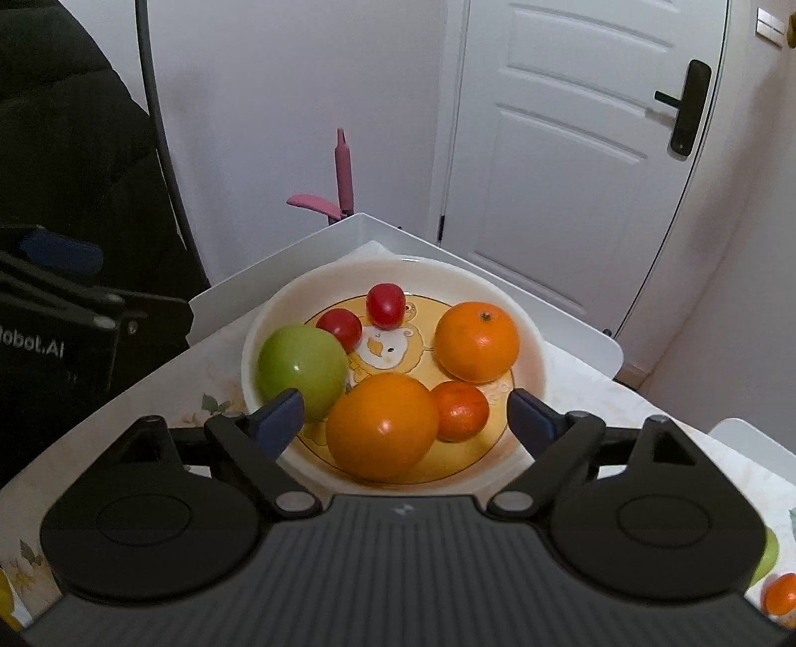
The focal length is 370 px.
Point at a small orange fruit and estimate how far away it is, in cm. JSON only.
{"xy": [462, 407], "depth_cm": 19.8}
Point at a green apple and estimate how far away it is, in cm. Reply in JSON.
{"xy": [305, 358], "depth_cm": 19.3}
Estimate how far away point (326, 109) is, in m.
0.785
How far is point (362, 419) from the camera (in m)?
0.161
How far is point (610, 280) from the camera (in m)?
1.053
